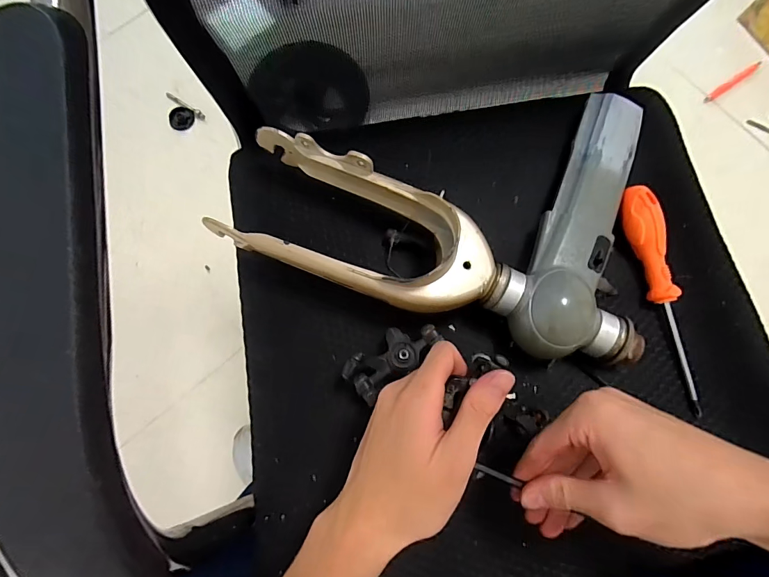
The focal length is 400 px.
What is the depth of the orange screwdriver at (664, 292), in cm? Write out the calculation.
Edge pixels: (642, 185), (695, 416)
Real span across the view ≈ 20.9 cm
Span in the image = √((695 - 642)² + (416 - 185)²) = 237 px
Depth = focal length · real span / span in the image = 400 · 20.9 / 237 = 35.3 cm
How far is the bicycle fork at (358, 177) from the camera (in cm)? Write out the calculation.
Edge pixels: (203, 217), (524, 288)
Real span across the view ≈ 28.3 cm
Span in the image = √((524 - 203)² + (288 - 217)²) = 329 px
Depth = focal length · real span / span in the image = 400 · 28.3 / 329 = 34.4 cm
